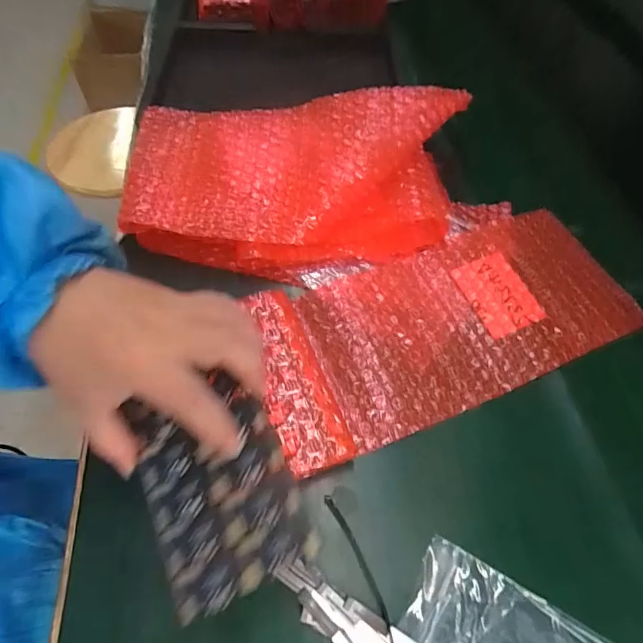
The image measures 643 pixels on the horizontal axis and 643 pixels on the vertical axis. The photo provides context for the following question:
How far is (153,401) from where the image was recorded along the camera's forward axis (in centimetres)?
21.4

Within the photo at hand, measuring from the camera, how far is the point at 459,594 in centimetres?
25.4

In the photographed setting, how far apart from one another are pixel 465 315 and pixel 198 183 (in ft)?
0.849

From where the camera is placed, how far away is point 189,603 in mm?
213

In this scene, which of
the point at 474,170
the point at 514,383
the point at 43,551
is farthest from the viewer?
the point at 474,170

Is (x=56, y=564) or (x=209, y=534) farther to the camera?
(x=56, y=564)

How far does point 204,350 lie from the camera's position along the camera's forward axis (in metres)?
0.225

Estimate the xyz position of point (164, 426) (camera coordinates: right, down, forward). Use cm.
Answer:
(-8.9, 6.0, 24.7)

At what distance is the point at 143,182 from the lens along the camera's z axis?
38.2 centimetres

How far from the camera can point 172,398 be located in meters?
0.213

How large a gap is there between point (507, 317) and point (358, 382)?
0.446ft

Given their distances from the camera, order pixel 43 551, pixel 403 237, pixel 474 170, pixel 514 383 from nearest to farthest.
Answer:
pixel 43 551, pixel 514 383, pixel 403 237, pixel 474 170

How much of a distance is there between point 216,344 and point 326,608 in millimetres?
161

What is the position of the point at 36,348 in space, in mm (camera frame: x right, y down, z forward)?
(-138, 13, 211)

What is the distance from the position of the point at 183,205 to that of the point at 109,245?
0.443 ft

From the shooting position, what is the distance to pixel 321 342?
1.139 feet

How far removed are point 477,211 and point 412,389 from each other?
0.212 metres

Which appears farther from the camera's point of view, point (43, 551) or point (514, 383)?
point (514, 383)

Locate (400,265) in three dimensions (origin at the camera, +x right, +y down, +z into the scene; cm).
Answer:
(7.0, -4.9, 38.4)

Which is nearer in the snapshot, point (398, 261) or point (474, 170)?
point (398, 261)

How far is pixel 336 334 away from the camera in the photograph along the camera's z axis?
347mm

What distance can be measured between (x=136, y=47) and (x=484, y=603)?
1.584 m

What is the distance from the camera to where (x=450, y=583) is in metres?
0.256
